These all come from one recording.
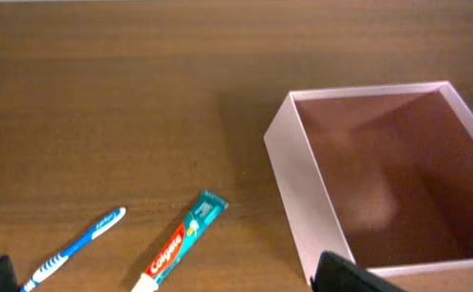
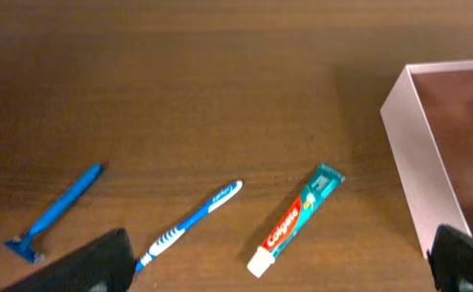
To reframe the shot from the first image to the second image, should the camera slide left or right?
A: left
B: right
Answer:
A
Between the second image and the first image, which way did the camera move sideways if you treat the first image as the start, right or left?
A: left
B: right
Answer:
A
